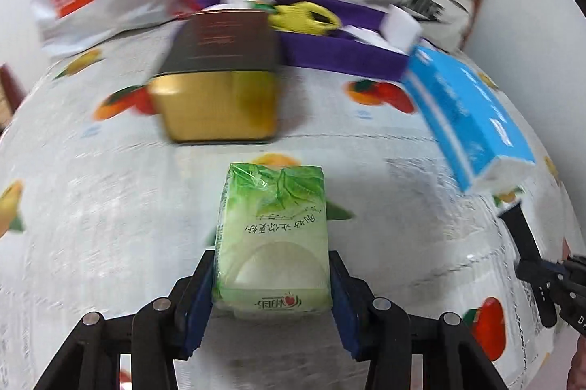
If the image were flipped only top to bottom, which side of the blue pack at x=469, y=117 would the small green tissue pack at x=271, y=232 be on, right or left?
left

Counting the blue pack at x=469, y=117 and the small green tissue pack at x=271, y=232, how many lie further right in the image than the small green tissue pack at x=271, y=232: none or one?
one

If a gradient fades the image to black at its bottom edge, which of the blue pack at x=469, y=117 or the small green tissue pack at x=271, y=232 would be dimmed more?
the small green tissue pack

